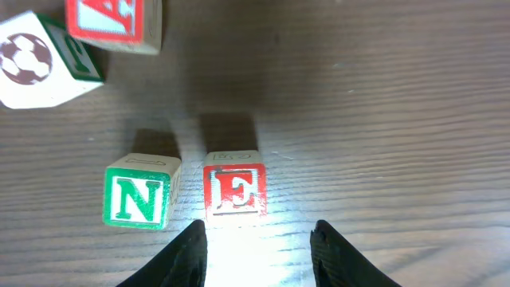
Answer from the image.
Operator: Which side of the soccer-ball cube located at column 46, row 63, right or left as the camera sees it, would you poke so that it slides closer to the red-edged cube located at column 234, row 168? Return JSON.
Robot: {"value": "left"}
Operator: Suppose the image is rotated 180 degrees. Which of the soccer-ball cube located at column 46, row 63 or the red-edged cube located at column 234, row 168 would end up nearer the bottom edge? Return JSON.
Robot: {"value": "the soccer-ball cube"}
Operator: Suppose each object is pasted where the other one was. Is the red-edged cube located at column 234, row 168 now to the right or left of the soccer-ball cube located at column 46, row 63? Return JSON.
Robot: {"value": "left"}
